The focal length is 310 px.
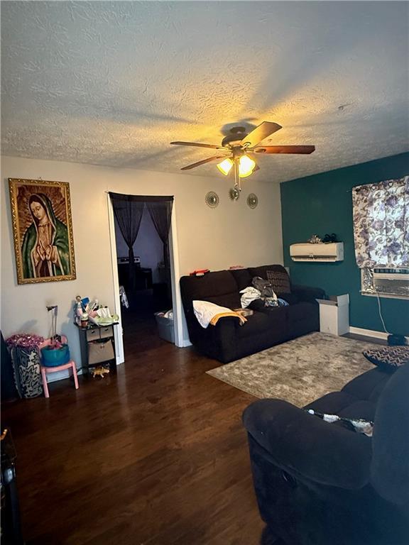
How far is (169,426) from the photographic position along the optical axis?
2.52 meters

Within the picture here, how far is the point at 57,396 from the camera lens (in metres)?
3.16

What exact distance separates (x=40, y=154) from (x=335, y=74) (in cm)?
286

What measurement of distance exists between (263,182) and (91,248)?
331 cm

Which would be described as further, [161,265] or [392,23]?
[161,265]

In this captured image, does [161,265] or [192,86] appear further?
[161,265]

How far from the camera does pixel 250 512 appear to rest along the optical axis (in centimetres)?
170

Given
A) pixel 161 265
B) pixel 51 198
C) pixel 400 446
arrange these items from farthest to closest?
pixel 161 265, pixel 51 198, pixel 400 446

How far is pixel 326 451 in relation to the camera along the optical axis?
1.19 metres

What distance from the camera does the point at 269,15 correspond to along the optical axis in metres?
1.41

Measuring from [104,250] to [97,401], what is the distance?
1777mm

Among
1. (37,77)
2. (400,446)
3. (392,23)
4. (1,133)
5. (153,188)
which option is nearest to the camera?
(400,446)

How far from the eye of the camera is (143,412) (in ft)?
9.05

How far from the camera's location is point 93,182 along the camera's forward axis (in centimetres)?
375

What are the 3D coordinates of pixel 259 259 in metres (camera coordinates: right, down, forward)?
(1.00, -0.24, 5.54)

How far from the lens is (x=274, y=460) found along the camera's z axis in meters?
1.38

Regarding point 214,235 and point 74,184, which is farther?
point 214,235

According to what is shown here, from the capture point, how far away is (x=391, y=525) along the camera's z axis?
45.6 inches

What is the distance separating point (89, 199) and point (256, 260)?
3.00 m

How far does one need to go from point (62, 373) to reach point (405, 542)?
11.3 feet

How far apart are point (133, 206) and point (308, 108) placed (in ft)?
8.68

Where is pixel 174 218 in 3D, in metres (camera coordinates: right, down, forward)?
(-0.43, -0.77, 4.36)

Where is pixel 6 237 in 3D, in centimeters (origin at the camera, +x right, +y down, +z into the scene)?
(-208, -37, 321)
